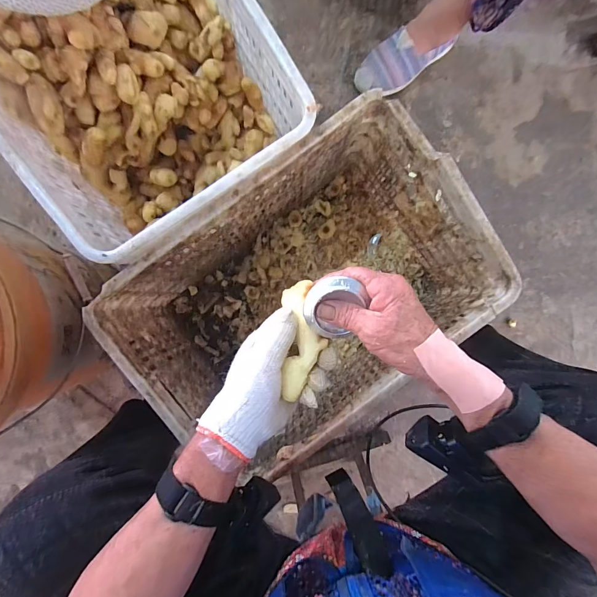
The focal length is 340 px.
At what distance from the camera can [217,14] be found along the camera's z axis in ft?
1.79

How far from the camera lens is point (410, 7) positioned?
74.8 cm

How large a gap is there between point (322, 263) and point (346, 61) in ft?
1.42

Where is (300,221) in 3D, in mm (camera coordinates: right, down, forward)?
(4, -157, 715)

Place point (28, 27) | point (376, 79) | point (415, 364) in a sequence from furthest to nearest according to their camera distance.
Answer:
1. point (376, 79)
2. point (28, 27)
3. point (415, 364)

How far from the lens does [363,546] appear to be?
0.34 m

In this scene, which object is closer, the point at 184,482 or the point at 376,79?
the point at 184,482

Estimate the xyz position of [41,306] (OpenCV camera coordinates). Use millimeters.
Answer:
(-331, 12, 452)

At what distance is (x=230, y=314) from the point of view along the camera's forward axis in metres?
0.72

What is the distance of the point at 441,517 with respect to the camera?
0.39 m

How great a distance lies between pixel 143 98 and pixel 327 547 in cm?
64.8

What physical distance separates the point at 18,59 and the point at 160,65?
0.586ft

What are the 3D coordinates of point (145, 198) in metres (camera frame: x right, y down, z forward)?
(-0.292, -0.189, 0.674)

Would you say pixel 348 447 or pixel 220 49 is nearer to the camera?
pixel 220 49

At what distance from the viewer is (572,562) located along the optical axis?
0.970 feet

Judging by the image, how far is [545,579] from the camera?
30.9cm

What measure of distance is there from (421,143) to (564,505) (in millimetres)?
429

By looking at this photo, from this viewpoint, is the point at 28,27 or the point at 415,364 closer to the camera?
the point at 415,364

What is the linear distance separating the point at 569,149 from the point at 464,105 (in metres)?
0.26

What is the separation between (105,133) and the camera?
21.70 inches

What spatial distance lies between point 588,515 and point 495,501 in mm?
115

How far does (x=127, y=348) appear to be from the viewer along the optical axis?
485 millimetres

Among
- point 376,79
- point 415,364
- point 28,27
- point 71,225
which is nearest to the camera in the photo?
point 415,364
